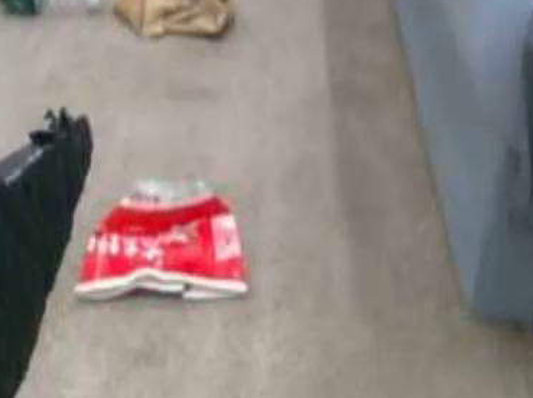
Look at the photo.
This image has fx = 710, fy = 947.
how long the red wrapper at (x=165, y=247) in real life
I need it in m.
0.156 m
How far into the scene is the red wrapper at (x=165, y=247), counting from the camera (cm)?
73.6 cm
